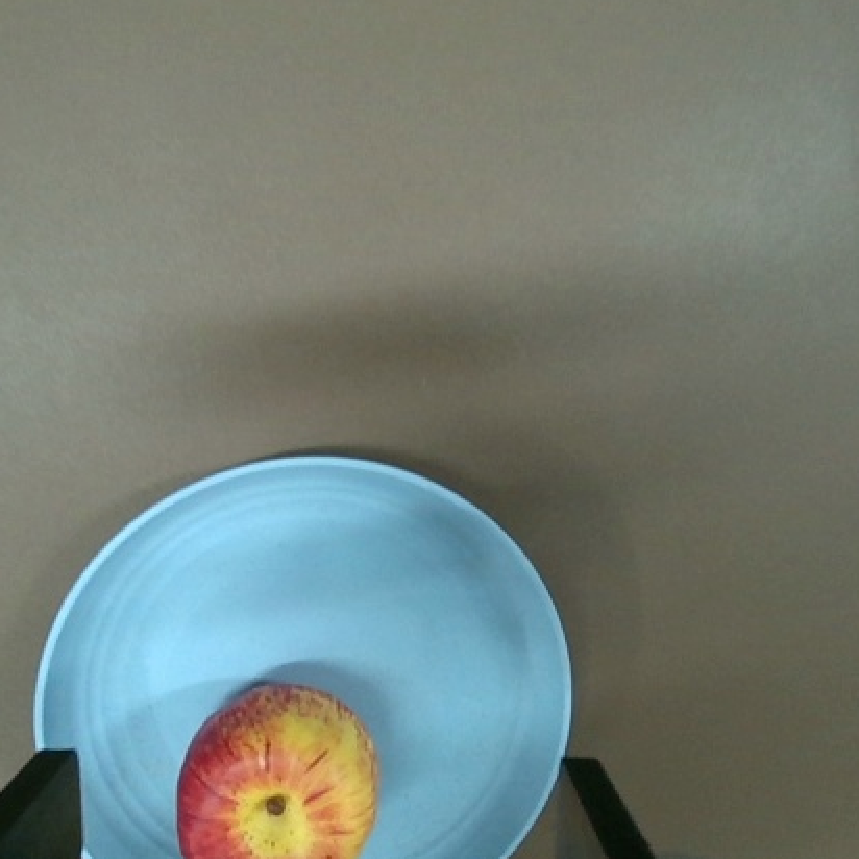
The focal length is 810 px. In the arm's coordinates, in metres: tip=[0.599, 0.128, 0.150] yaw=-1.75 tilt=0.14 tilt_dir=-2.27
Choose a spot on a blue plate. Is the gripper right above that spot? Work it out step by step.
Blue plate: pixel (349, 578)
Where the gripper would land: (297, 599)
Error right in the image ≈ 0.020 m
Error up in the image ≈ 0.008 m
Image right, in the arm's axes = (cos(yaw), sin(yaw)) = (cos(-1.75), sin(-1.75)) = (-0.178, -0.984)
Image up, in the arm's axes = (-sin(yaw), cos(yaw)) = (0.984, -0.178)
Move = error right × image right + error up × image up = 0.020 × (-0.178, -0.984) + 0.008 × (0.984, -0.178) = (0.004, -0.021) m
New position = tip + move = (0.599, 0.128) + (0.004, -0.021) = (0.603, 0.107) m
Distance to move = √(0.004² + (-0.021)²) = 0.021 m
Lined up (within 0.02 m)? 0.021 ≥ 0.02, so no
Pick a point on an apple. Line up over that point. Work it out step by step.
Apple: pixel (278, 776)
Where the gripper would land: (297, 599)
Error right in the image ≈ -0.010 m
Error up in the image ≈ -0.042 m
Image right, in the arm's axes = (cos(yaw), sin(yaw)) = (cos(-1.75), sin(-1.75)) = (-0.178, -0.984)
Image up, in the arm's axes = (-sin(yaw), cos(yaw)) = (0.984, -0.178)
Move = error right × image right + error up × image up = -0.010 × (-0.178, -0.984) + (-0.042) × (0.984, -0.178) = (-0.040, 0.017) m
New position = tip + move = (0.599, 0.128) + (-0.040, 0.017) = (0.559, 0.145) m
Distance to move = √((-0.040)² + 0.017²) = 0.043 m
Lined up before moving (within 0.02 m)? 0.043 ≥ 0.02, so no
